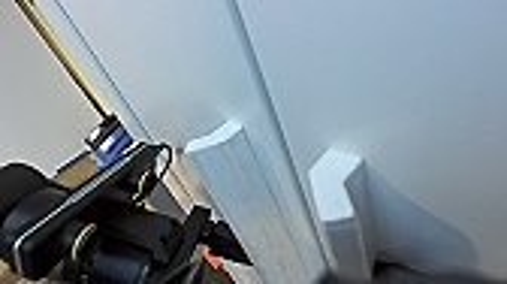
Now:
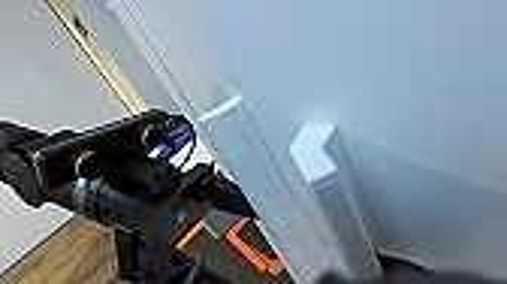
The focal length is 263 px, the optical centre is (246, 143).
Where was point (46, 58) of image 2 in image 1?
out of view
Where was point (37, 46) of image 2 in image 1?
out of view
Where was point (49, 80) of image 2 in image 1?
out of view
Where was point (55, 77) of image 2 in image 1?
out of view
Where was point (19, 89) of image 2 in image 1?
out of view
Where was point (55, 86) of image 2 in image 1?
out of view
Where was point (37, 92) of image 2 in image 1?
out of view
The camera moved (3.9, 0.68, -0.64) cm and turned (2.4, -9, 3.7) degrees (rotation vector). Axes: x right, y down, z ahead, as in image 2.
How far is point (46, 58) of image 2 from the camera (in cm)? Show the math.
Match in image 1: out of view, so can't triangulate
Depth ≈ 181.9 cm
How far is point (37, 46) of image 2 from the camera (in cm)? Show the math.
Match in image 1: out of view, so can't triangulate
Depth ≈ 178.9 cm
